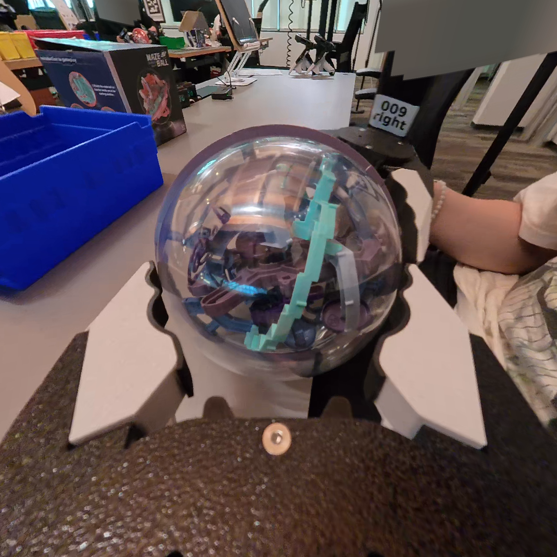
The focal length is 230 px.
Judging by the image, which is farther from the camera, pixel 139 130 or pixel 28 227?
pixel 139 130

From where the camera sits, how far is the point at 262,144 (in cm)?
12.4

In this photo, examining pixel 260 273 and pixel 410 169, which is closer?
pixel 260 273

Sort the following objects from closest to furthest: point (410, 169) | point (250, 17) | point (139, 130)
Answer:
point (410, 169) → point (139, 130) → point (250, 17)

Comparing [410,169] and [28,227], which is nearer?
[410,169]

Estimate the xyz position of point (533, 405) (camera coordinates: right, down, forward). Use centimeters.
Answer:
(22.9, 11.4, 21.1)

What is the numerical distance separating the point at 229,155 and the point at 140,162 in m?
0.322

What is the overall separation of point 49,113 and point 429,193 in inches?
22.87

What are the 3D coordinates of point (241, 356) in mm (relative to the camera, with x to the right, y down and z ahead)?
(-19, 41, 123)

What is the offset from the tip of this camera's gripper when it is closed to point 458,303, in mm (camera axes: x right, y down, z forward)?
(235, 47, 153)

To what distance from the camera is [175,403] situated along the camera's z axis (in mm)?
69

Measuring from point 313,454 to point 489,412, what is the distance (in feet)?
0.155

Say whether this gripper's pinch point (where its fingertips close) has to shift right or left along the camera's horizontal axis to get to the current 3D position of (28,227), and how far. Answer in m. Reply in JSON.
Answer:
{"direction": "left", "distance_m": 0.258}

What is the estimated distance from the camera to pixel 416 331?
0.268 feet

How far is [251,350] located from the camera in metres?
0.119

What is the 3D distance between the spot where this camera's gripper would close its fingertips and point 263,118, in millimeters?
754

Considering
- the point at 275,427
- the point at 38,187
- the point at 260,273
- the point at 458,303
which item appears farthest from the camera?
the point at 458,303

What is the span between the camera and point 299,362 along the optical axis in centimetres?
12.2

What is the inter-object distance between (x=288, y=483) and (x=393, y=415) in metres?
0.037

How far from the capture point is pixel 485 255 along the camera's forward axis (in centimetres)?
32.3

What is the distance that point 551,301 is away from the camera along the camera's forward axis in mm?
226

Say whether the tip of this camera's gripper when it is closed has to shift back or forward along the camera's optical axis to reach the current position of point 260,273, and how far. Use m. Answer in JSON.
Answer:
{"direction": "back", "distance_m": 0.040}

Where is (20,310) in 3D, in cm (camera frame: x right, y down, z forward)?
(-26.2, 3.2, 23.8)

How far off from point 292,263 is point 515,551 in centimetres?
9.6

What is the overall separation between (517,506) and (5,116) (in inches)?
24.09

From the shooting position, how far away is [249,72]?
1.451 metres

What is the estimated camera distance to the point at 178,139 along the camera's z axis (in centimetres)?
58.9
